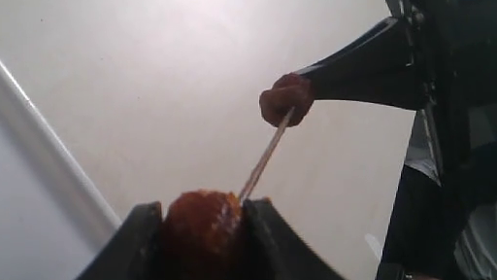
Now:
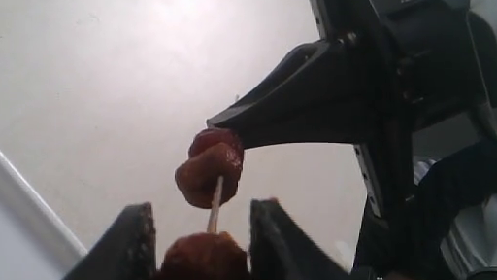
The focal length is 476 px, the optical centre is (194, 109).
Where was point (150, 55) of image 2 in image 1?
[196, 25]
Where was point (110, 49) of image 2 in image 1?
[156, 14]
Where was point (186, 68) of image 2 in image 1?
[231, 42]
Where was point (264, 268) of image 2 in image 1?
on the gripper
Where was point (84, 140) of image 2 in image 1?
[126, 111]
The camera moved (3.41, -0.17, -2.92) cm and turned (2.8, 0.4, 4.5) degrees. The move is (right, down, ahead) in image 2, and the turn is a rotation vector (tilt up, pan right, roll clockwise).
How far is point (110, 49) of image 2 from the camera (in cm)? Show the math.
In image 1: (156, 14)
Lens distortion: small
Corrected for the turn = (156, 14) rotated by (-2.8, -0.4, -4.5) degrees = (147, 41)
Shift in x = 147 − 110 = 37 px
Pixels from centre = 147 − 194 = -47 px
Depth = (focal length × move right − pixels from centre × move ahead) / shift = (476 × 3.41 − (-47) × (-2.92)) / 37 = (1623.16 − 137.24) / 37 = 1485.92 / 37 = 40.2 cm
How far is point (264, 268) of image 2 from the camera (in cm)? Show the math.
In image 1: it moves with the camera, so can't triangulate
Depth ≈ 10.0 cm
